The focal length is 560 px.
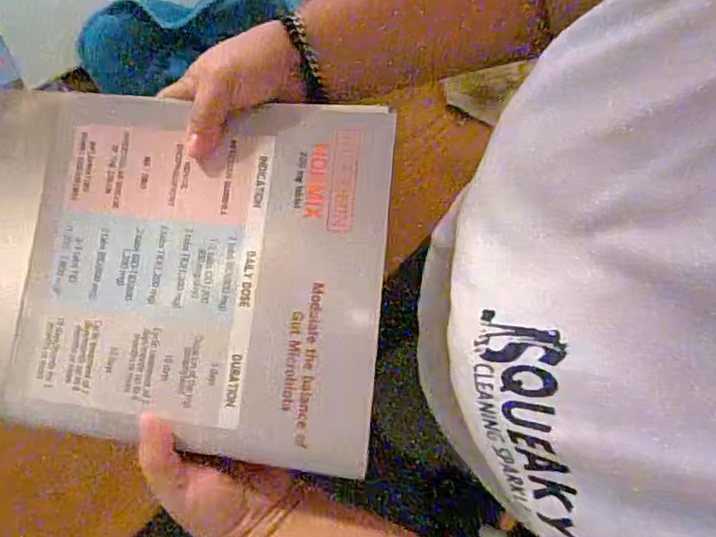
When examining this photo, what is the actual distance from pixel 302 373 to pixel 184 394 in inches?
2.76

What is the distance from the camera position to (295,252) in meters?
0.327

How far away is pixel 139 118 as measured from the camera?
13.41 inches

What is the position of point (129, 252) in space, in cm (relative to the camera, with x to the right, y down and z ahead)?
(-14.2, -1.0, 32.9)

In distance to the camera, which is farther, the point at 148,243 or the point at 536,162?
the point at 148,243

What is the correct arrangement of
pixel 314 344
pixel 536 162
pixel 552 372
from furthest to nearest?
pixel 314 344 > pixel 536 162 > pixel 552 372

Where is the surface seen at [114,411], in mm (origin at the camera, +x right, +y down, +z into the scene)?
(-143, 84, 314)

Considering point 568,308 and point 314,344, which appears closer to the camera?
point 568,308

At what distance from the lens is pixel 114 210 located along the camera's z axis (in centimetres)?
33.2

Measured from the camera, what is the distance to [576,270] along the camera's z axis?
25.7cm

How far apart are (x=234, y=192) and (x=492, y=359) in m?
0.174

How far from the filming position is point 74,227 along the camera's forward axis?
12.99 inches

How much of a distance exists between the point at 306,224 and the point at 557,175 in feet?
0.443

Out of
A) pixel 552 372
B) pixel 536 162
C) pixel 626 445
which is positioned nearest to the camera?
pixel 626 445

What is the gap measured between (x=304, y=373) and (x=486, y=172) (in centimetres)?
15.0

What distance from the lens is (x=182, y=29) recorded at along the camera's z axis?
457 millimetres

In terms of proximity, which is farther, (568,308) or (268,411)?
(268,411)

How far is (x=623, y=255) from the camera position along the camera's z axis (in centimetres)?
24.1

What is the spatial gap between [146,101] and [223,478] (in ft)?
0.780

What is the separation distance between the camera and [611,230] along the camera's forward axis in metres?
0.249

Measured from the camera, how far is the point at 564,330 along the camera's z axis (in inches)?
9.89

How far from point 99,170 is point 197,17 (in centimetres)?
19.7

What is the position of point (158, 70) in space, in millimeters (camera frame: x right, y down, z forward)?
(-172, -171, 456)
